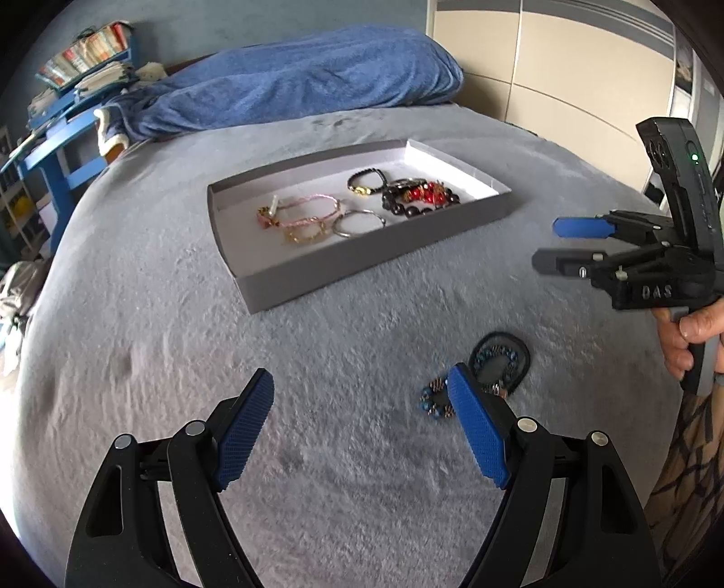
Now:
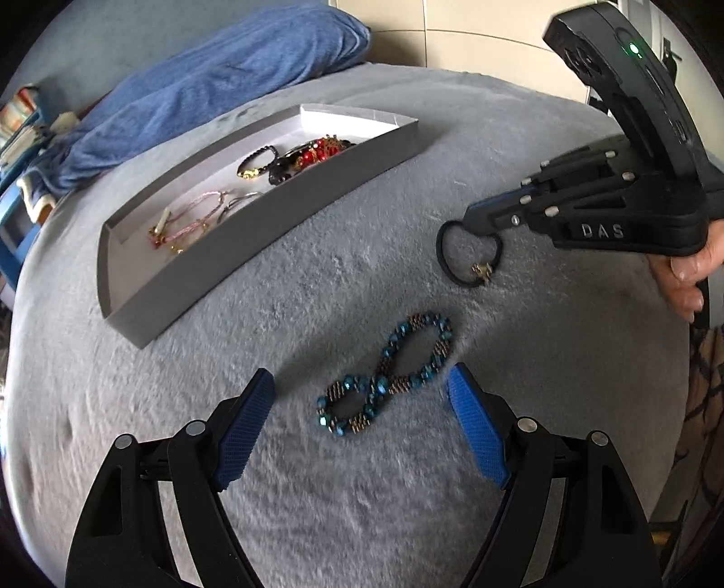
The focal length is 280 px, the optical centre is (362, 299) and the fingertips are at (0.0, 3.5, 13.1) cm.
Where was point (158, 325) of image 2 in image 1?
[276, 300]
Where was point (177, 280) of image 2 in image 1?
[305, 269]
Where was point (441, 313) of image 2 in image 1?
[512, 348]
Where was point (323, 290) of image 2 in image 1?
[431, 311]
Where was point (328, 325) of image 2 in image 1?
[434, 338]
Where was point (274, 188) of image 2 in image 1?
[399, 220]
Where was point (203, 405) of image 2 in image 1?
[318, 377]
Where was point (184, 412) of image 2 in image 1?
[296, 378]
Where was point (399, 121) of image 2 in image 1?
[495, 186]
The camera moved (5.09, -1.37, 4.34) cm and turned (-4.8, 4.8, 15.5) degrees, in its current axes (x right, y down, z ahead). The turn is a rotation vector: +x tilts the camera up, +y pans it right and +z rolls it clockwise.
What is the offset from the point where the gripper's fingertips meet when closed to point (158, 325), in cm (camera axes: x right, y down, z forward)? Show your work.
Same point in image 1: (276, 300)
Lens distortion: too large to triangulate
Estimated depth ≈ 13.6 cm
Right of the camera ≈ -12.4 cm
Down from the camera ≈ 1.6 cm
Offset = (right, down, depth) − fingertips = (-12.4, 1.6, 13.6) − (0.0, 3.5, 13.1) = (-12.4, -1.9, 0.5) cm
Would closing now pinch that exact spot? no
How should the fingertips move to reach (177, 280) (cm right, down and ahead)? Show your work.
Same point in image 1: (305, 269)
Lens distortion: too large to triangulate
Estimated depth ≈ 13.3 cm
Right of the camera ≈ -10.5 cm
Down from the camera ≈ -1.1 cm
Offset = (right, down, depth) − fingertips = (-10.5, -1.1, 13.3) − (0.0, 3.5, 13.1) = (-10.5, -4.6, 0.2) cm
Would closing now pinch that exact spot? no
